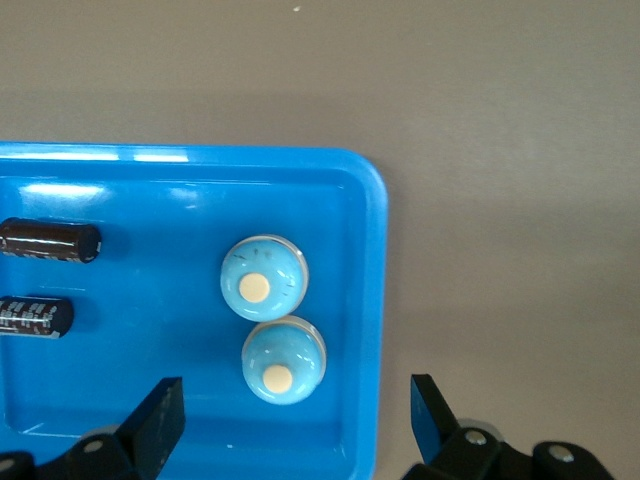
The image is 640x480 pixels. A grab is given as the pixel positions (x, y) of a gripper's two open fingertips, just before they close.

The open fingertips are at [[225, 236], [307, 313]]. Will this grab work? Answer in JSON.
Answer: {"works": true}

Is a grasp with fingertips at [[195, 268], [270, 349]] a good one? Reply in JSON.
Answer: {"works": false, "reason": "slips"}

